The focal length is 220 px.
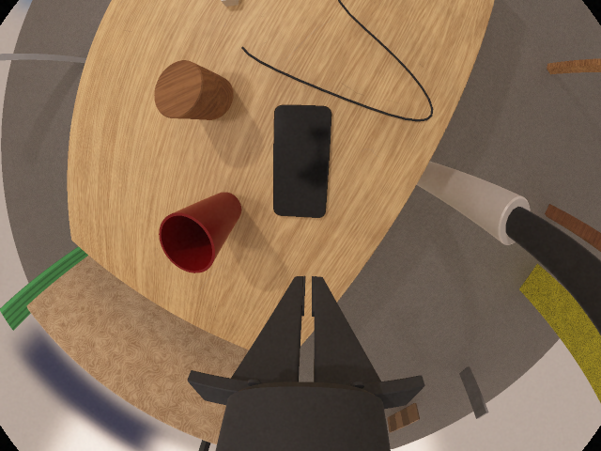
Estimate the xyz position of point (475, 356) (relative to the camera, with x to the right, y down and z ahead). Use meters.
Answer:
(1.650, 1.234, 1.400)

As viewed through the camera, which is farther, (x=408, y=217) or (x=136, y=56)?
(x=408, y=217)

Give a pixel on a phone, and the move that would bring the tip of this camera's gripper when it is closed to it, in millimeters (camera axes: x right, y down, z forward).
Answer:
(300, 160), offset (-5, -116, 122)

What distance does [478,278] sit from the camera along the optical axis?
1064 millimetres

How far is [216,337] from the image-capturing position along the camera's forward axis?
0.529 m

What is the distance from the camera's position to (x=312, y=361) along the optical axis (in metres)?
1.434

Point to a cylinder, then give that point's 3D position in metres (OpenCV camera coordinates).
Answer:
(192,92), at (-0.105, -0.128, 0.173)

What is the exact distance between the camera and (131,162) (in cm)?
29.1

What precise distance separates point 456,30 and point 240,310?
23.14 inches

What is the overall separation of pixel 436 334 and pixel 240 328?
1.500m

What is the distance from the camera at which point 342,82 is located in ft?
0.763

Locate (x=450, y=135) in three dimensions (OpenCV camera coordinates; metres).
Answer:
(0.669, -0.401, 0.792)

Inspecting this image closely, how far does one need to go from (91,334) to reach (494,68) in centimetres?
181.0

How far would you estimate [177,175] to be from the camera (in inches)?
11.64

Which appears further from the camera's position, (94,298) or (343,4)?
(94,298)

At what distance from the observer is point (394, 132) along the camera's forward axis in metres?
0.251

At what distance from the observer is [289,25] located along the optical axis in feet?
0.673

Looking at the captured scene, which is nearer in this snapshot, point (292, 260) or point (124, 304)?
point (292, 260)

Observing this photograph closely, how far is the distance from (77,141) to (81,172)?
0.068 metres

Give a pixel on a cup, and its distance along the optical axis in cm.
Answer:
[192, 239], 25.5 cm
